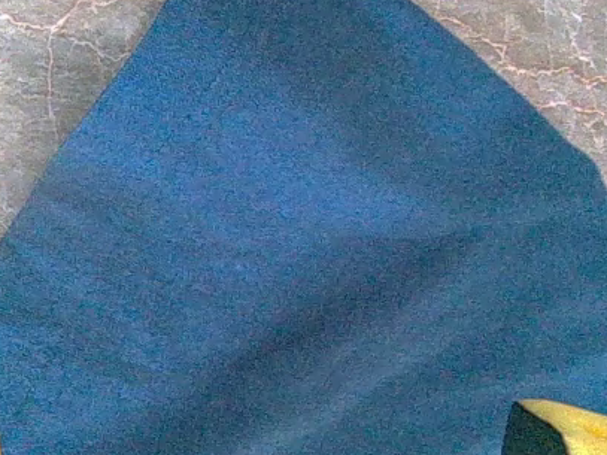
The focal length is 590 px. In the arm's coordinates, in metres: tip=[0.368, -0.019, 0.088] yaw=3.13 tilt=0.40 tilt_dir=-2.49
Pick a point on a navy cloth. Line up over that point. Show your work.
Navy cloth: at (339, 303)
Spot straight below the gripper: (167, 287)
Error right in the image: about 0.052 m
Error up in the image: about -0.010 m
Image right, in the arm's axes = (cos(yaw), sin(yaw)) = (cos(3.13), sin(3.13)) = (-1.000, 0.012)
Image up, in the arm's axes = (-sin(yaw), cos(yaw)) = (-0.012, -1.000)
Move = error right * image right + error up * image up = 0.052 * (-1.000, 0.012) + (-0.010) * (-0.012, -1.000) = (-0.052, 0.011) m
Goal = tip + move = (0.368, -0.019) + (-0.052, 0.011) = (0.316, -0.008) m
Distance to move = sqrt((-0.052)^2 + 0.011^2) = 0.053 m
Lined up before moving (within 0.02 m)? 0.053 >= 0.02, so no
